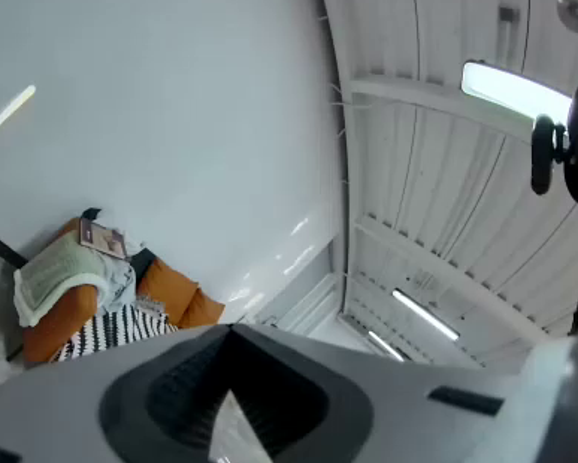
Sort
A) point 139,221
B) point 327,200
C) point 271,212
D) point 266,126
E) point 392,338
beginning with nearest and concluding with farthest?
point 139,221, point 266,126, point 271,212, point 327,200, point 392,338

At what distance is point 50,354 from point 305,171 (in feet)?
6.774

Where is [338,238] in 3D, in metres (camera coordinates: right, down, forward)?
(0.734, 0.102, 3.452)

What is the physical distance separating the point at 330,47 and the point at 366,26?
0.332 metres

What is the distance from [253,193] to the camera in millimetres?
1652

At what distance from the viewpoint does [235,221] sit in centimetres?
165.3

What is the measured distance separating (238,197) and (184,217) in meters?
0.421

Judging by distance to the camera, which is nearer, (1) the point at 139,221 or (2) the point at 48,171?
(2) the point at 48,171

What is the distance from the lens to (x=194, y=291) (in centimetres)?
148.9

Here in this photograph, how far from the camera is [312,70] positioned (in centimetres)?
152.7

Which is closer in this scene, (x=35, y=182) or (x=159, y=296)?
(x=35, y=182)

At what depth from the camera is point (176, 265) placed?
1431 millimetres

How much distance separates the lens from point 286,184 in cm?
189.1

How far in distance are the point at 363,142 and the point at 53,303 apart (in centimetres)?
257.3

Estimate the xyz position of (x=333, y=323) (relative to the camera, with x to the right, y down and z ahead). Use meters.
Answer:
(1.230, 2.386, 5.903)

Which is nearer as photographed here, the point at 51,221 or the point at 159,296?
the point at 51,221

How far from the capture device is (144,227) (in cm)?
111.7

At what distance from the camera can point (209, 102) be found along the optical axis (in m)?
1.070

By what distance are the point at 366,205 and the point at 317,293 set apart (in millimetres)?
2081

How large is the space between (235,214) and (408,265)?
263.5cm

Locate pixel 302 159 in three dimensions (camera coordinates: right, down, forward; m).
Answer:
(0.129, -0.612, 1.899)

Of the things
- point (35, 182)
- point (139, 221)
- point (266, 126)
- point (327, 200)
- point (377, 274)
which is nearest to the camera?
point (35, 182)

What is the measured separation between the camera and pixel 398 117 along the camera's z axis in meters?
1.798
